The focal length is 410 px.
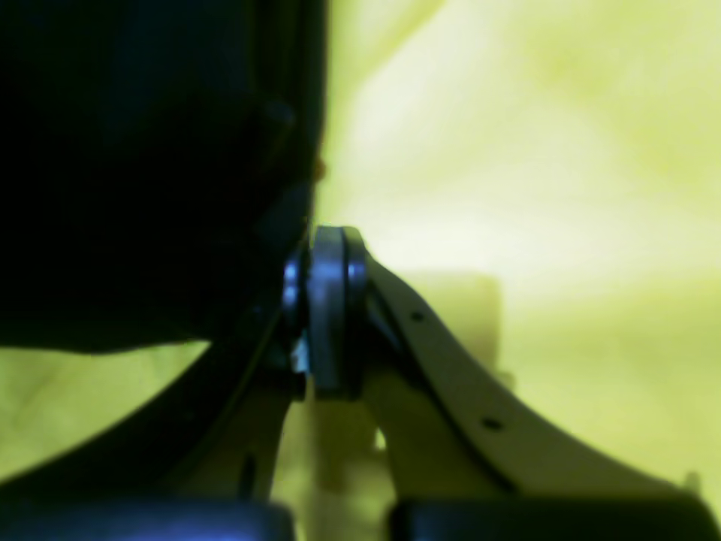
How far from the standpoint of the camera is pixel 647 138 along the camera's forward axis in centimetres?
12.8

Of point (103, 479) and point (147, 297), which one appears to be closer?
point (103, 479)

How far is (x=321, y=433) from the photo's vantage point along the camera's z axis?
5.55 inches

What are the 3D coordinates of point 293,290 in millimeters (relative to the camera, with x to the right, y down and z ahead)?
(-16, 5, 94)

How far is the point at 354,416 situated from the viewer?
0.14 m

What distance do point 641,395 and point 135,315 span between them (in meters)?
0.17

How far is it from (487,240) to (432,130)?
39 mm

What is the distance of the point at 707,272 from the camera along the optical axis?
12.9 centimetres

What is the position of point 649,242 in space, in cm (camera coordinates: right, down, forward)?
(8.7, -0.9, 13.0)

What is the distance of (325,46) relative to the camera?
13.0cm

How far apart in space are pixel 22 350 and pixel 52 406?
25mm

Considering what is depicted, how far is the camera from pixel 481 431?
5.7 centimetres

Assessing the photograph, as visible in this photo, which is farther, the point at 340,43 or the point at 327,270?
the point at 340,43

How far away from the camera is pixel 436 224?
0.13 metres

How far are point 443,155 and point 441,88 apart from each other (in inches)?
0.82

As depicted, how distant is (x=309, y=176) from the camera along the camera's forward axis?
13.0 centimetres

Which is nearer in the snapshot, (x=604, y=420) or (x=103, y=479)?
(x=103, y=479)

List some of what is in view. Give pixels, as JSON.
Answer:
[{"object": "T-shirt", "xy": [60, 173]}]
